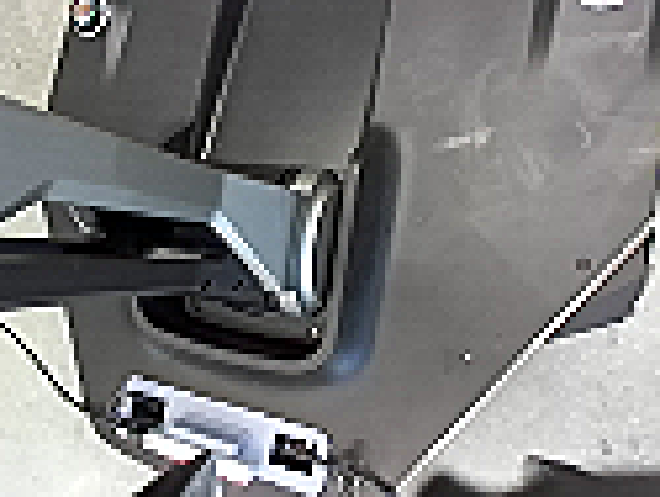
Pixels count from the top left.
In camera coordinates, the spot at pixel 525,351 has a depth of 362 mm.
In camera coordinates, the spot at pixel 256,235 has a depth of 314 mm.
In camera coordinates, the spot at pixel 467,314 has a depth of 378 mm.
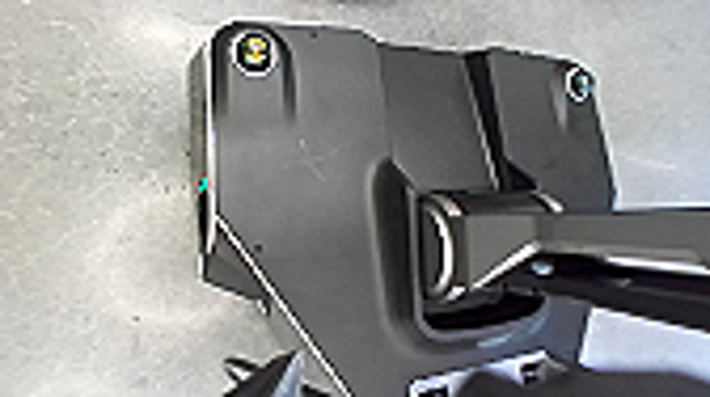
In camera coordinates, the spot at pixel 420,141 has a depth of 571 mm.
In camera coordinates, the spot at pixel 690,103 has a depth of 1290 mm.
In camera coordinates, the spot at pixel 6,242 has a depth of 626 mm.
